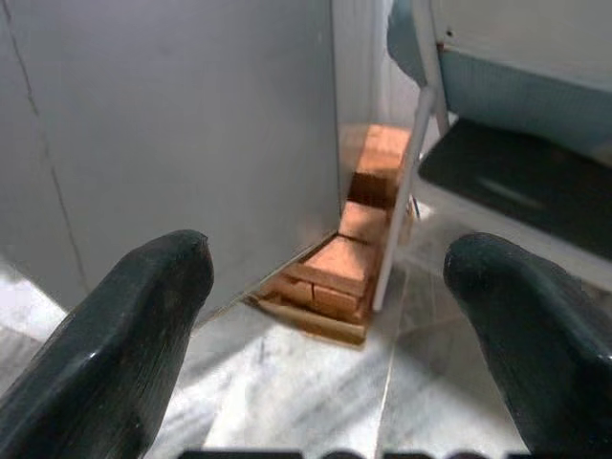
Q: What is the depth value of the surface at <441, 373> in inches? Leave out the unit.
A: 30.6
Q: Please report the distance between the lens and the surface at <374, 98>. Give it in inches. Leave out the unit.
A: 36.3
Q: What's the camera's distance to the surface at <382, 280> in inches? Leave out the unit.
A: 32.2
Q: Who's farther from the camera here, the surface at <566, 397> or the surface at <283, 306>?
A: surface at <283, 306>
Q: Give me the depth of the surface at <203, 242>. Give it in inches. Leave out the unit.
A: 3.9
